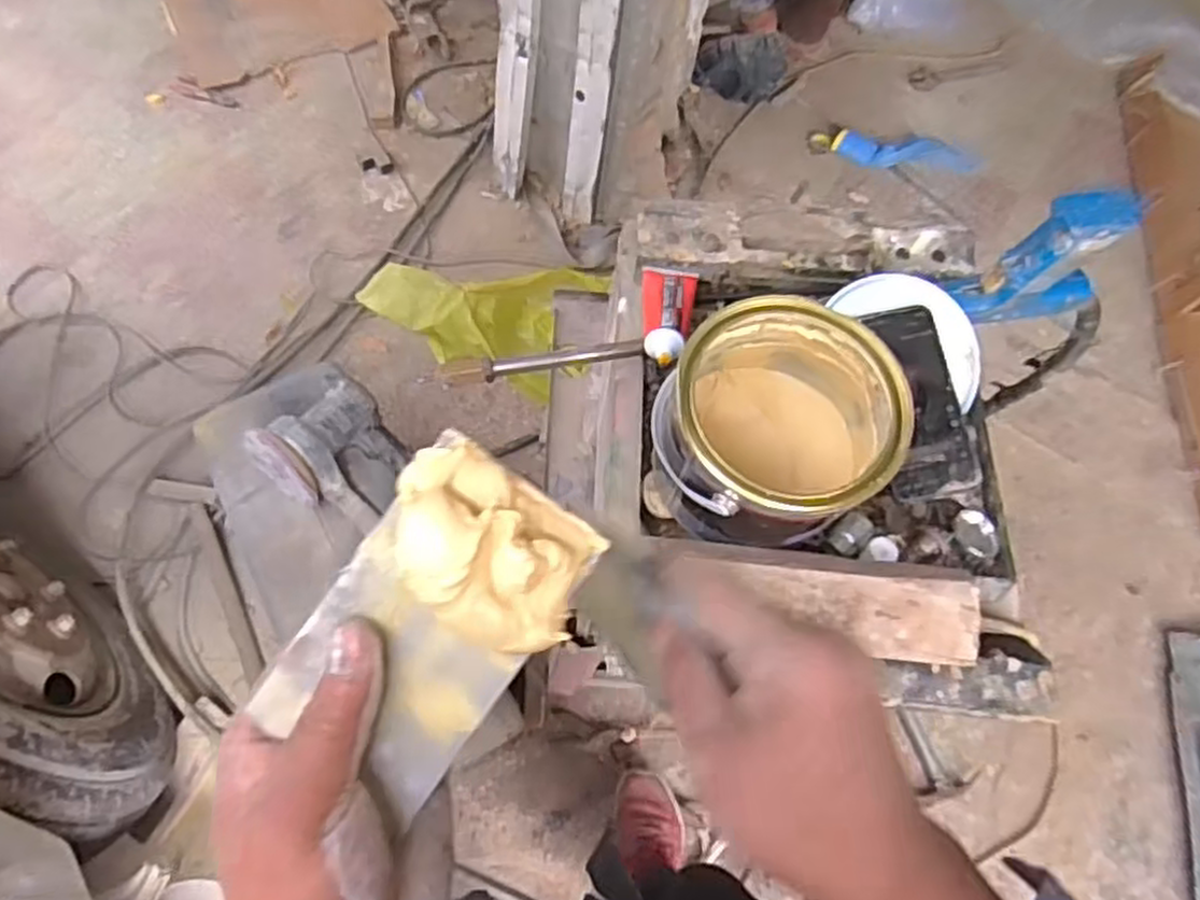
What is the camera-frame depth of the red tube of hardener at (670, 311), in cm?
73.3
